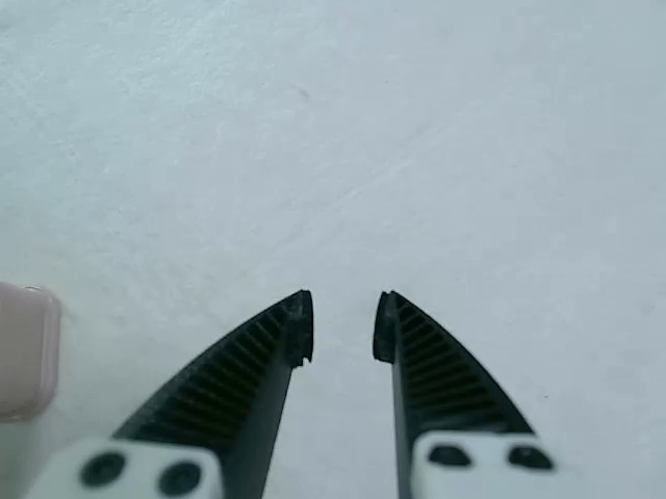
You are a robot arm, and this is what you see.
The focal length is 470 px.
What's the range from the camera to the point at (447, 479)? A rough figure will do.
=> That's 7 cm.
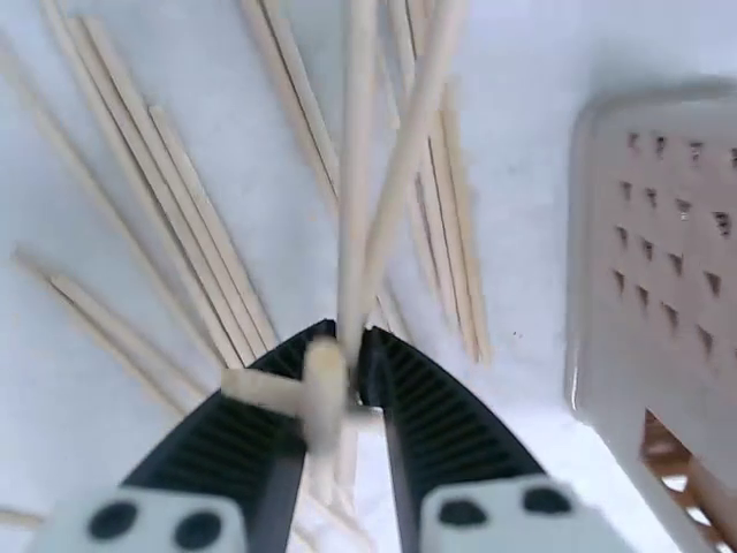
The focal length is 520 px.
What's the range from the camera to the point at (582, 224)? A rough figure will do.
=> That's 20 cm.
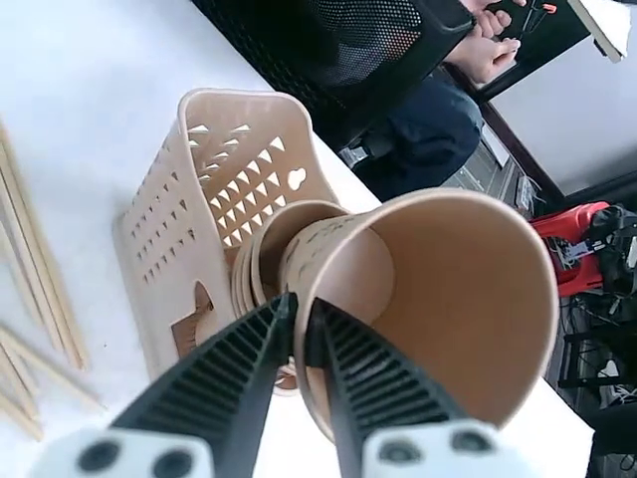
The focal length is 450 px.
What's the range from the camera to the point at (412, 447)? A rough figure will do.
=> That's 7 cm.
